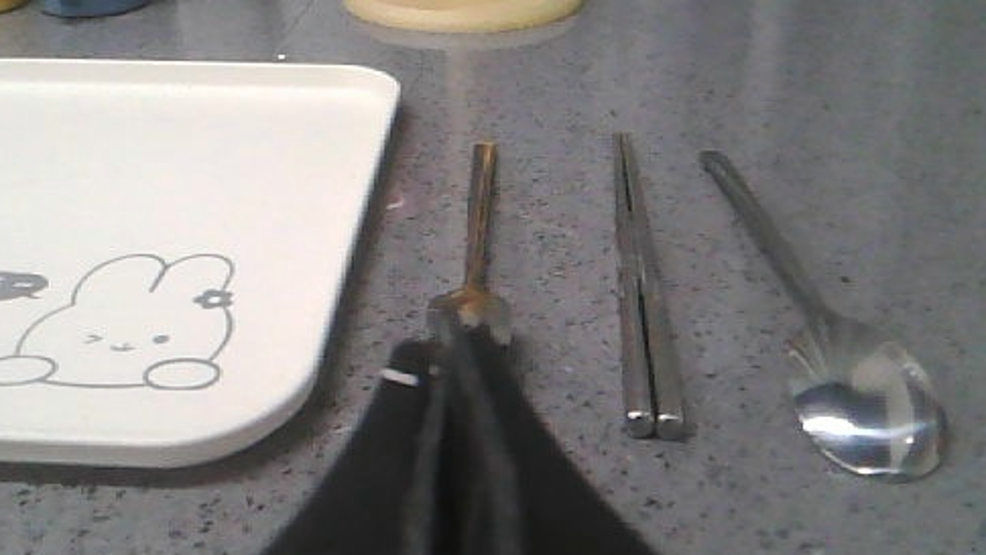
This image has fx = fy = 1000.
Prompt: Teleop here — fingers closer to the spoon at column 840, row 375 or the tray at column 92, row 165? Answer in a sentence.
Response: The closer one is the spoon.

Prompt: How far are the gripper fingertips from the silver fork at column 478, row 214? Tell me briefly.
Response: approx 24.0 centimeters

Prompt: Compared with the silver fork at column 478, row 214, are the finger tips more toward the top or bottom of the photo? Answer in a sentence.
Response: The finger tips are closer to the bottom edge than the silver fork at column 478, row 214.

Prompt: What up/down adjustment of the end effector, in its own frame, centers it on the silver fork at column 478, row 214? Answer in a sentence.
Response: Shift 7.9 centimeters down.

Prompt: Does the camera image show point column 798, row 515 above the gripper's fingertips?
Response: No.

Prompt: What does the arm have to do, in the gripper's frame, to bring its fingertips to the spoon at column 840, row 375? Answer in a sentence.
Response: It's 10.6 centimeters right, 8.3 centimeters down and 13.4 centimeters forward in the gripper's frame.

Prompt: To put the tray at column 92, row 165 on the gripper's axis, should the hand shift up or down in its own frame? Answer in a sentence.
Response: In the gripper's frame, the vertical direction toward the tray at column 92, row 165 is down.

